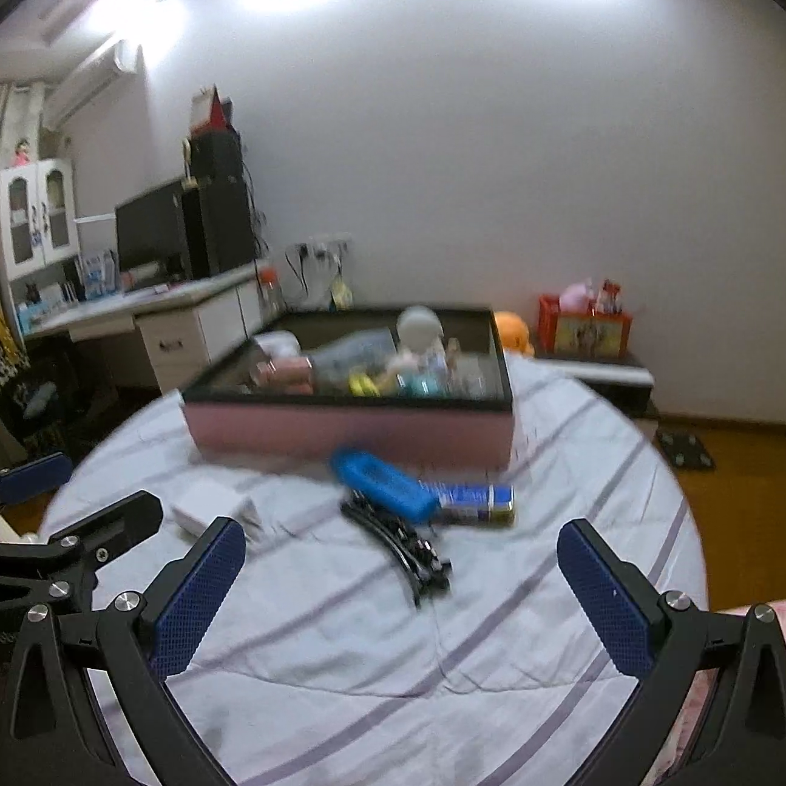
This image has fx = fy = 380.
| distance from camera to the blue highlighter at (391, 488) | 22.3 centimeters. |
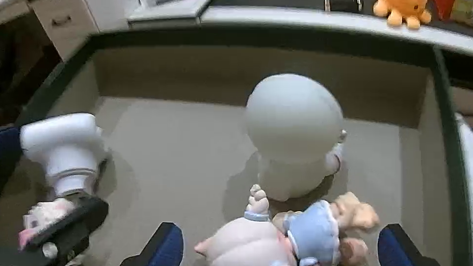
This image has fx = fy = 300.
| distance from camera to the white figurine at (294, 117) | 12.9 centimeters. |
